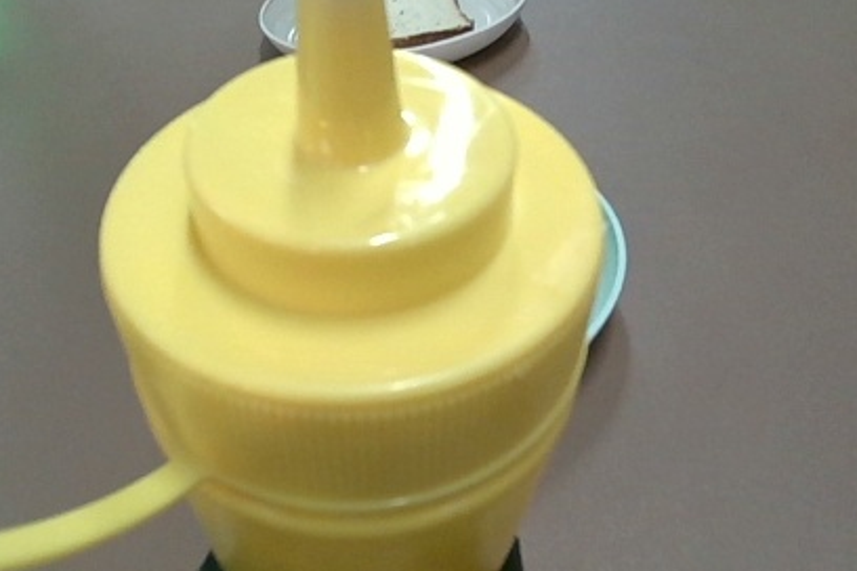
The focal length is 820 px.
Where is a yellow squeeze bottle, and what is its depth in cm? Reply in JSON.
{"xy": [351, 250], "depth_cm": 7.8}
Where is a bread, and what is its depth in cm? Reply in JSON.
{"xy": [423, 5], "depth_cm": 60.0}
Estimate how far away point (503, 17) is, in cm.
54.8
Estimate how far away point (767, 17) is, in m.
0.566
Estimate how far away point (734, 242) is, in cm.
38.4
